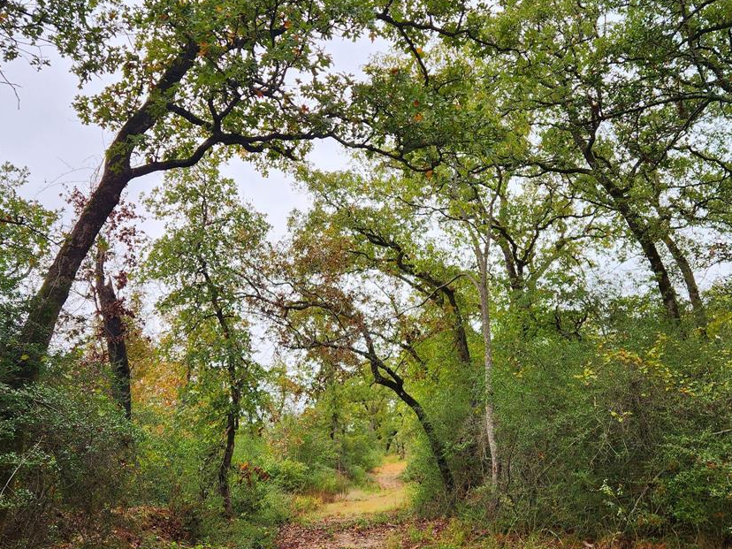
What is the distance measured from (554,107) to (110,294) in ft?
37.3

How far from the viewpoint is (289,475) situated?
18988mm

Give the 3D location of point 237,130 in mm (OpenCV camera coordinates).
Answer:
(-2014, -2251, 7545)

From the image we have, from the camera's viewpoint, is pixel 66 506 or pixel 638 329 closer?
pixel 66 506

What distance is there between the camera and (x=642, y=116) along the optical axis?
765cm

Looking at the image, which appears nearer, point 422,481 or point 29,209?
point 29,209

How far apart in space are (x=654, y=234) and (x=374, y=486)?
61.7 feet

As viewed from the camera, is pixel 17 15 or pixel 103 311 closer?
pixel 17 15

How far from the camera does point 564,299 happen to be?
12209mm

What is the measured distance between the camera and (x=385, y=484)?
83.4 feet

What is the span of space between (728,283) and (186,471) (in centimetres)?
1087

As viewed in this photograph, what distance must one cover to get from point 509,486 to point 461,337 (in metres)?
6.04

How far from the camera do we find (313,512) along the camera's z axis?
56.1ft

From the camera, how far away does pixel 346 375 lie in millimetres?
12719

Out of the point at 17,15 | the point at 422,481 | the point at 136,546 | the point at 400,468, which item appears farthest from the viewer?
the point at 400,468

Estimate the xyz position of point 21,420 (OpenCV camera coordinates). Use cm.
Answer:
(-368, 156, 508)

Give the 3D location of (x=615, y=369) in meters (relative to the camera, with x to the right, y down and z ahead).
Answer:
(3.96, 1.52, 7.51)

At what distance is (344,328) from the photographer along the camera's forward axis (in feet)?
42.5

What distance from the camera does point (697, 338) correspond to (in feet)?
26.9

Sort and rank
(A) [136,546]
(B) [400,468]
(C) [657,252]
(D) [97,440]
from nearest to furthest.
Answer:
(D) [97,440]
(A) [136,546]
(C) [657,252]
(B) [400,468]

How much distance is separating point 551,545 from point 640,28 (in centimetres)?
783

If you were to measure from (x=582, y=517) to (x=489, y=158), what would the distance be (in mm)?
6059

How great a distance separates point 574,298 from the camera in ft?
39.2
